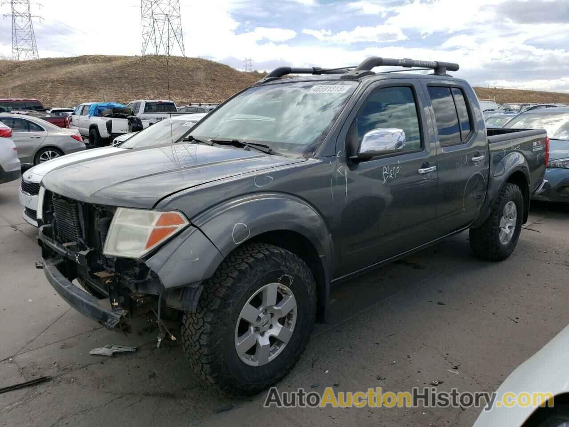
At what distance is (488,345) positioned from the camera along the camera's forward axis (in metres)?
3.37

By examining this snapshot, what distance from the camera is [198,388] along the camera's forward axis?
2871mm

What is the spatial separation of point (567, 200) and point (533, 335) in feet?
15.5

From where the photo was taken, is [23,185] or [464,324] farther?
[23,185]

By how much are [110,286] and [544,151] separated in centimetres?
521

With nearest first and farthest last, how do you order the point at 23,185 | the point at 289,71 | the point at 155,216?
the point at 155,216 < the point at 289,71 < the point at 23,185

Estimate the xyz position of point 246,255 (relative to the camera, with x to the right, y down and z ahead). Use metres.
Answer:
(-0.22, 0.24, 2.57)

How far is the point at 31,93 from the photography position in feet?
151

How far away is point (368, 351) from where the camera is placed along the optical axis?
329 cm

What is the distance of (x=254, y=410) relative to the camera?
2.67 m

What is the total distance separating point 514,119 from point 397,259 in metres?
6.92

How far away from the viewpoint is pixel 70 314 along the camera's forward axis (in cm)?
388

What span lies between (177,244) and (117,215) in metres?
0.41

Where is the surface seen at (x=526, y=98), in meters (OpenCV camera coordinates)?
(37.56, -17.79, 70.44)

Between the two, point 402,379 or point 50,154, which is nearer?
point 402,379

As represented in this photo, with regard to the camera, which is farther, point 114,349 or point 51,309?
point 51,309

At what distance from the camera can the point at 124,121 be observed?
57.0ft

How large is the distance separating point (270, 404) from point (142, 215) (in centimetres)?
137

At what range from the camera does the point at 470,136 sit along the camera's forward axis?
4.34m

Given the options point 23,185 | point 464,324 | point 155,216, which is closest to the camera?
point 155,216

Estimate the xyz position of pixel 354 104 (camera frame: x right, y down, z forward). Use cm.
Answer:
(50, -78, 323)

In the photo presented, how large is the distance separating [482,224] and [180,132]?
4.20 metres

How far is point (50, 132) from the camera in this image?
11109mm
